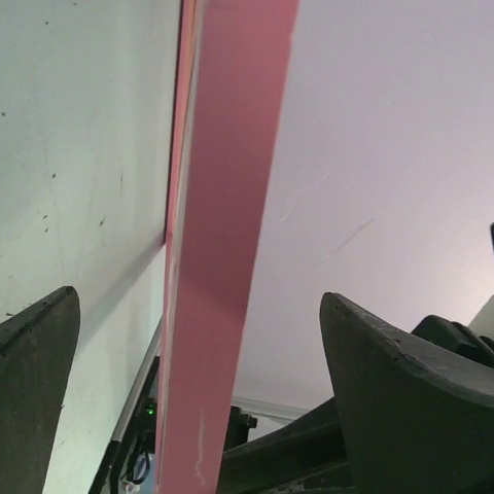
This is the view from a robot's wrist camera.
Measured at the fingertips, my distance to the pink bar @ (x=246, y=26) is nine centimetres.
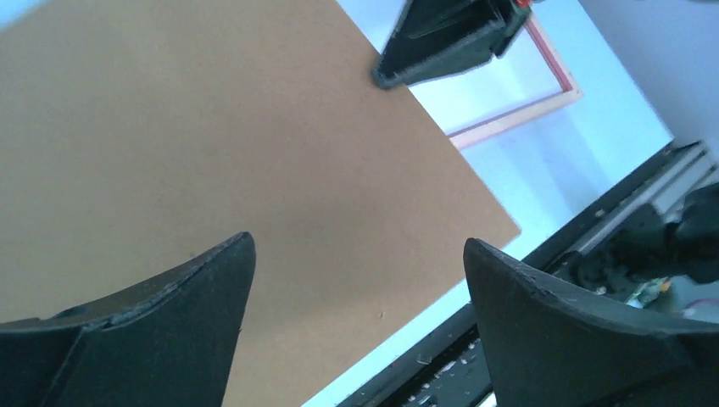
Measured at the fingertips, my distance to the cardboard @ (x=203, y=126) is twelve centimetres.
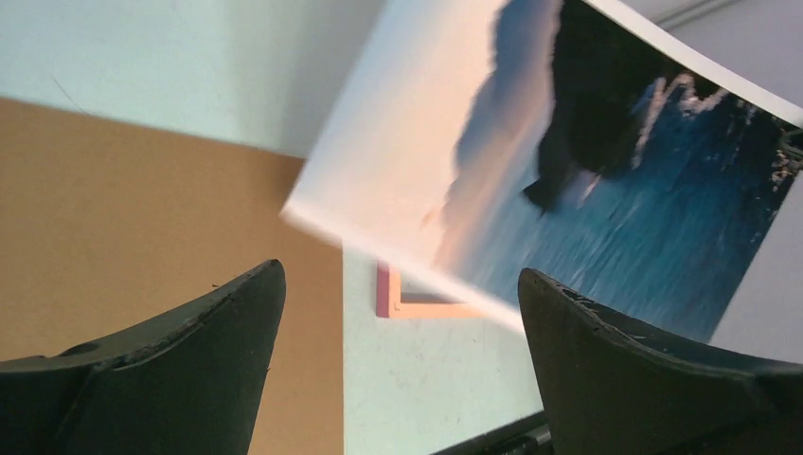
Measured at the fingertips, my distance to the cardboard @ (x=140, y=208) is twenty-four centimetres.
